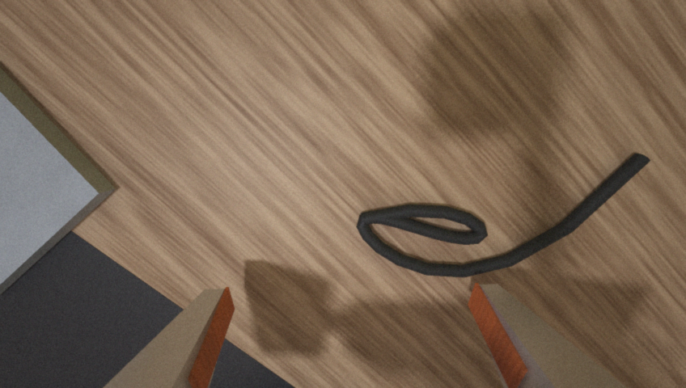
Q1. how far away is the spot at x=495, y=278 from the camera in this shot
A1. 13.1 cm

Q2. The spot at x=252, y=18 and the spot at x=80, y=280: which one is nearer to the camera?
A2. the spot at x=252, y=18

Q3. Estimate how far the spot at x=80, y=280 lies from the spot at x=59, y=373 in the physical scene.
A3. 6.1 cm

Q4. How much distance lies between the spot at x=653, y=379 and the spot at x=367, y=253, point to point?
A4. 15.5 cm

